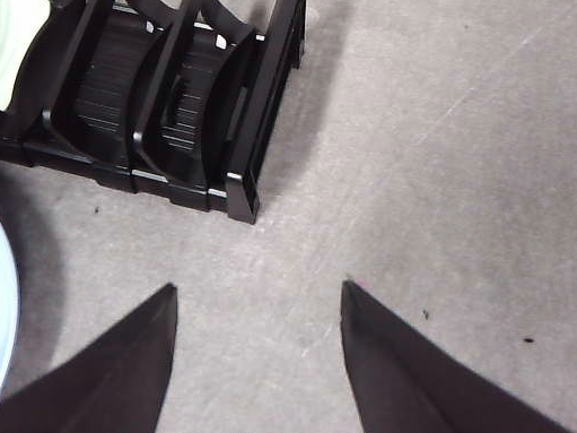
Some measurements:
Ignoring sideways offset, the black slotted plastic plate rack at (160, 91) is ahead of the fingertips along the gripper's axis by 0.14 m.
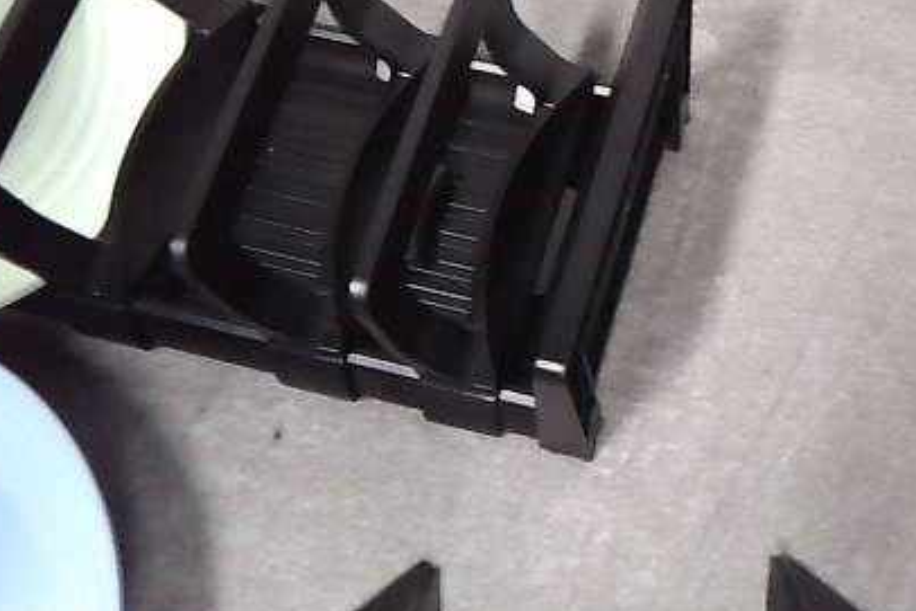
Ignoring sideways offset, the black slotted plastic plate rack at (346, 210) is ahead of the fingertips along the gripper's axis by 0.19 m.
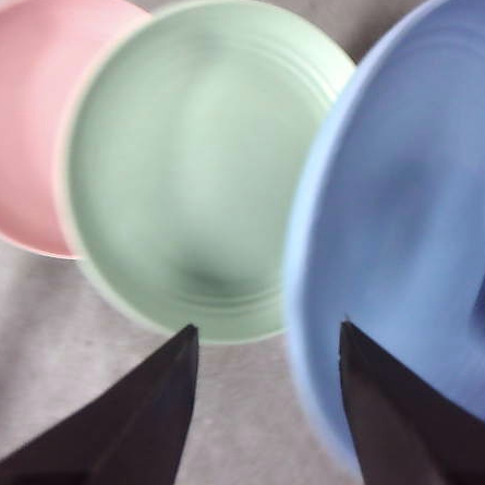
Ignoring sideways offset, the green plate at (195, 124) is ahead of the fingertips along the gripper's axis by 0.20 m.
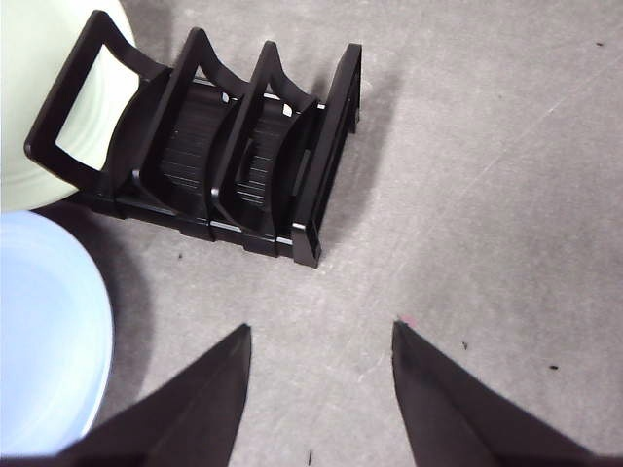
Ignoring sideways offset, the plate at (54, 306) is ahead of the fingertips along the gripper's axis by 0.15 m.
